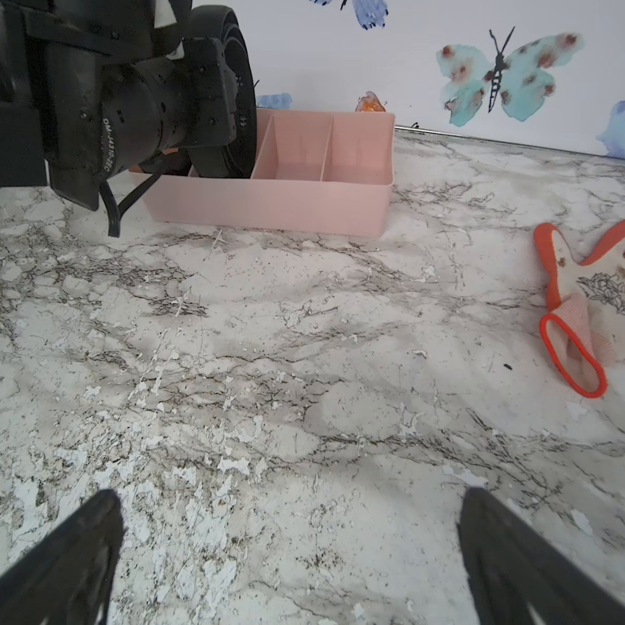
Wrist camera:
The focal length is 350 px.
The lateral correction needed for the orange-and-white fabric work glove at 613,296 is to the right.
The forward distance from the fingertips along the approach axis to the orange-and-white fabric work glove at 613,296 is 0.23 m.
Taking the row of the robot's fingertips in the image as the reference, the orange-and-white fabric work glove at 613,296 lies above it.
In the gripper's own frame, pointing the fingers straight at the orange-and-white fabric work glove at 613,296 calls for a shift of 0.30 m to the right and 0.04 m down.
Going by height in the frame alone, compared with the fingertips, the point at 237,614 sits lower.
